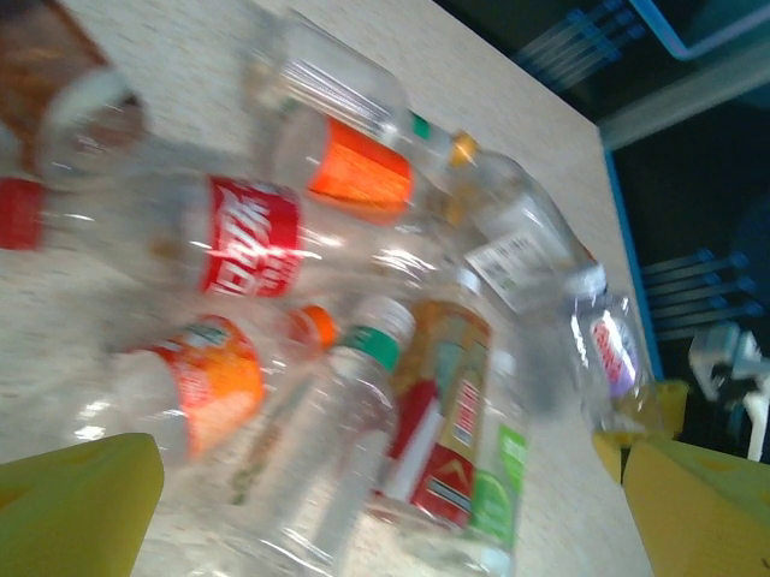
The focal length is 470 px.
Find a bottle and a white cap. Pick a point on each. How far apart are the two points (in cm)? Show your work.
Bottle: at (290, 525), depth: about 21.0 cm
White cap: at (378, 311), depth: about 29.5 cm
Gap across the image: about 10.0 cm
Depth gap = 29.5 - 21.0 = 8.5 cm
Total distance = sqrt(gap across the image^2 + depth gap^2) = sqrt(10.0^2 + 8.5^2) = 13.1 cm
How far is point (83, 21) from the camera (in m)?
0.256
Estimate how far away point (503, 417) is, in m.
0.333
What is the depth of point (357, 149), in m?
0.288
